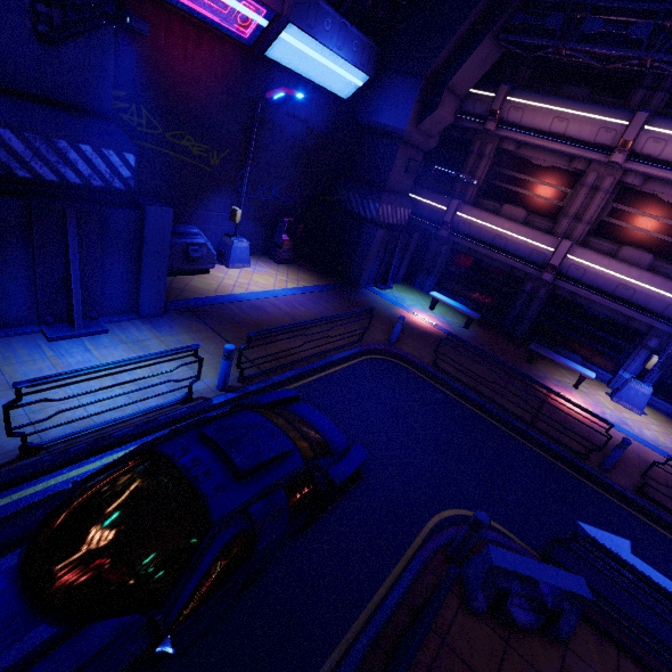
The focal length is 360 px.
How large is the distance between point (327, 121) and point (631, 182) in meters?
12.1

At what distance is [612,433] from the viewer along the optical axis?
37.5 ft

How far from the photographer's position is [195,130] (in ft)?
38.4

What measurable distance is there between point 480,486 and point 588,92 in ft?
51.1

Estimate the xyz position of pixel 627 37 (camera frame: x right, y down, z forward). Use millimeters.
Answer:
(8717, -8936, 10805)

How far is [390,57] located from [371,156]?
11.4 feet

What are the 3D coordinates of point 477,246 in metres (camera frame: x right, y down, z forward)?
(6.62, -4.15, 16.88)

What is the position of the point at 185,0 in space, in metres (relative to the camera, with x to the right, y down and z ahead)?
(-3.91, -8.70, 9.68)

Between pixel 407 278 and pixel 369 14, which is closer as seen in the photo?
pixel 369 14

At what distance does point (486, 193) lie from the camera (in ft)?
56.2

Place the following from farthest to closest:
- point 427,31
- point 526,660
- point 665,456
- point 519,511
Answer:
point 427,31 → point 665,456 → point 519,511 → point 526,660

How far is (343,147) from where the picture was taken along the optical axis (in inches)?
661

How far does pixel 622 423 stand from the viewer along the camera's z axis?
486 inches

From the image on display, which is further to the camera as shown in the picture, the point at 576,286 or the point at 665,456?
the point at 576,286

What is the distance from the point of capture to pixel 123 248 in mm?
8206

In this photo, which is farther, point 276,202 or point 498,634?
point 276,202

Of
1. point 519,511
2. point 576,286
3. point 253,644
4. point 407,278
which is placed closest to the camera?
point 253,644

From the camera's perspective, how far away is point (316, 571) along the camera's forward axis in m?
5.21

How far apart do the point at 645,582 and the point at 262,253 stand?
15455mm

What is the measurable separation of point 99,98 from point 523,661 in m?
11.6

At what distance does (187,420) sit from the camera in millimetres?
6972

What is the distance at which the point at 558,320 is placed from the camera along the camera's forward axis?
16162 mm

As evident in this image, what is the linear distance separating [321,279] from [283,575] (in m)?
12.4
